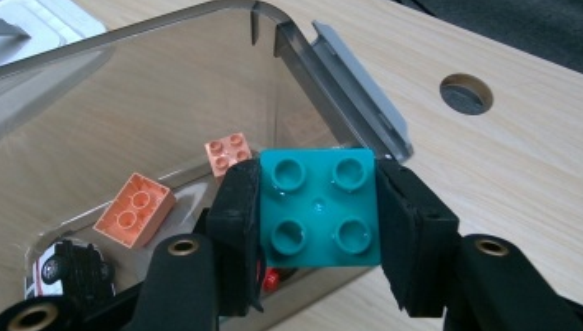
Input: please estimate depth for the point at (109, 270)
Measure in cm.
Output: Roughly 24.4 centimeters.
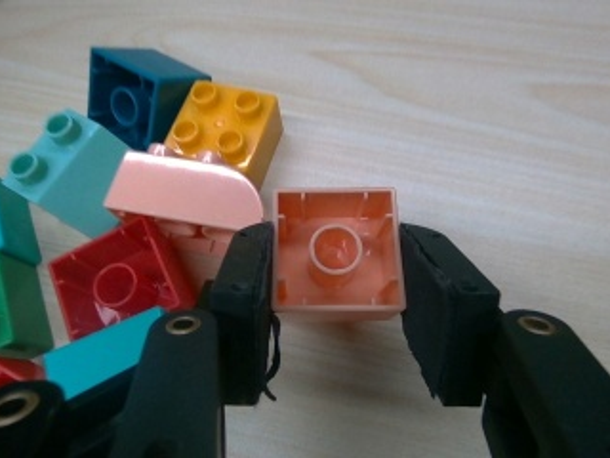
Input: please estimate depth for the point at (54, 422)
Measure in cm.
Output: Roughly 5.3 centimeters.
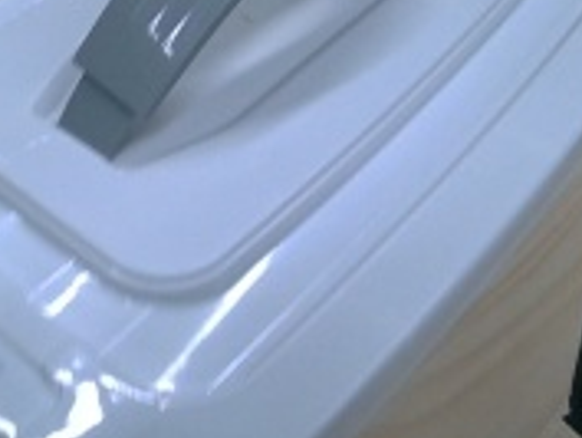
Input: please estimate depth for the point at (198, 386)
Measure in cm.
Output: Roughly 12.7 centimeters.
